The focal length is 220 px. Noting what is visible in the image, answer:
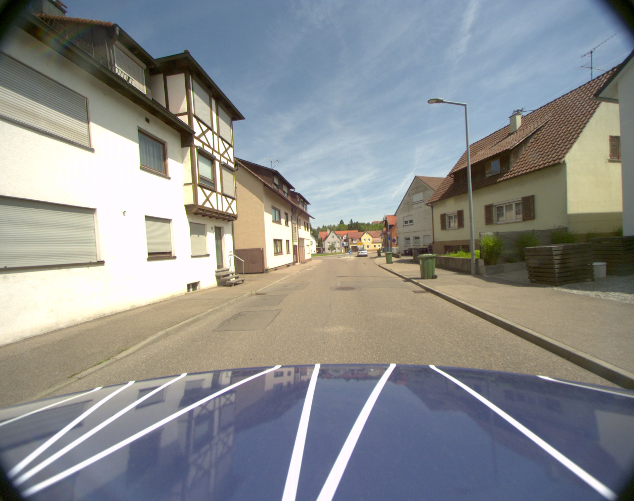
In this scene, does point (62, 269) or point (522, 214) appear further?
point (522, 214)

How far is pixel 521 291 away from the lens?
6807 millimetres

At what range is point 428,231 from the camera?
1135 inches

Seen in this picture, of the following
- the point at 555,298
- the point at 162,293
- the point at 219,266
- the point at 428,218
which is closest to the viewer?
the point at 555,298

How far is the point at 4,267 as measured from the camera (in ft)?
14.0

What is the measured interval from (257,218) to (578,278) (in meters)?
16.2

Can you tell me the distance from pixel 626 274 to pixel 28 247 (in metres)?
15.7

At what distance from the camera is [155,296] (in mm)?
7348

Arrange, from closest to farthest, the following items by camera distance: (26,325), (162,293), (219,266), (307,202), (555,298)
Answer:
(26,325), (555,298), (162,293), (219,266), (307,202)

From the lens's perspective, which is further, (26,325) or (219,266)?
(219,266)

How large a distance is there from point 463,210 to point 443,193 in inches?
114

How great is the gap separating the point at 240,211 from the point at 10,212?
1277cm

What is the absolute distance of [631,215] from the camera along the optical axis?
7.82 metres

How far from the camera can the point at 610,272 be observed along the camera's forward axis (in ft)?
23.4

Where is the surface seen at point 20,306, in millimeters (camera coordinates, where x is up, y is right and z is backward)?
(-1059, -5874, -4399)

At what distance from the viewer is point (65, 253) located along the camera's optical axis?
5.19 meters

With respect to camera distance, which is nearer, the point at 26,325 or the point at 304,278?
the point at 26,325

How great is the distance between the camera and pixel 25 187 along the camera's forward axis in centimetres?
453

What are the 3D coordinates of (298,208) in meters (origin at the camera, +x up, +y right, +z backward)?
(4.71, -2.09, -23.75)

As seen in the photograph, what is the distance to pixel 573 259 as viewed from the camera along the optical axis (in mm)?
6443

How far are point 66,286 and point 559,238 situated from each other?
18.0 meters

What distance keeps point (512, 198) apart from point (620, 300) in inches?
390

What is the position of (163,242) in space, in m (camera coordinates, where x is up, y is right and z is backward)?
(0.38, -5.47, -7.87)
